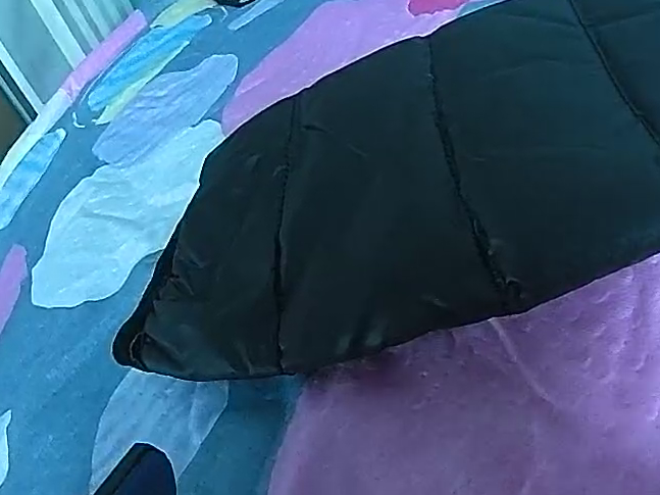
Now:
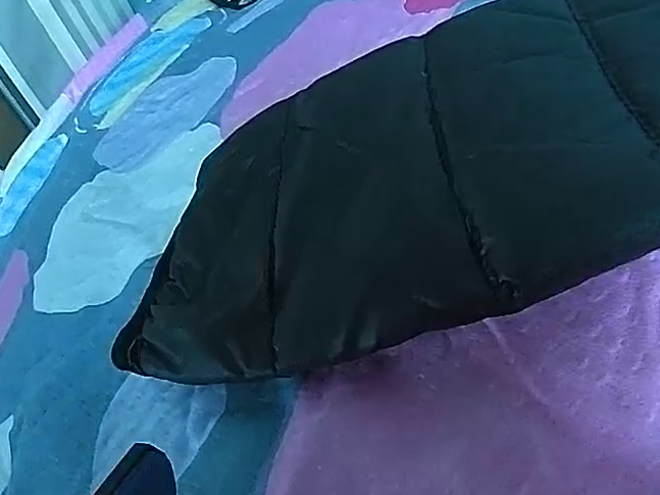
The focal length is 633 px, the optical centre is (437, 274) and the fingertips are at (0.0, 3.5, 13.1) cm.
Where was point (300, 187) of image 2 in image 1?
[307, 186]
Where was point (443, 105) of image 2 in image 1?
[449, 107]
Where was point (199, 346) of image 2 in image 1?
[204, 343]
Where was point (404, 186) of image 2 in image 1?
[411, 187]
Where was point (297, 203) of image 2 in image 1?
[303, 202]
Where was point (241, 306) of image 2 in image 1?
[246, 304]
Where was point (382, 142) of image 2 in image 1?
[388, 143]
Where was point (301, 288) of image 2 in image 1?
[308, 286]
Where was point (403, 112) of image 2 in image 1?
[409, 113]
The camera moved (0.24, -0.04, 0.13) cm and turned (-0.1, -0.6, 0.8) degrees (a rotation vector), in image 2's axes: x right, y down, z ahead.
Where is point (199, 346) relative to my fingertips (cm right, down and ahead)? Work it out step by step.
Same point in image 1: (204, 343)
Lens distortion: too large to triangulate
Estimated depth ≈ 15.3 cm
Right of the camera ≈ -6.1 cm
Down from the camera ≈ 1.8 cm
From the fingertips = (right, down, depth) − fingertips = (-6.1, 1.8, 15.3) − (0.0, 3.5, 13.1) = (-6.1, -1.7, 2.2) cm
Between the fingers? no
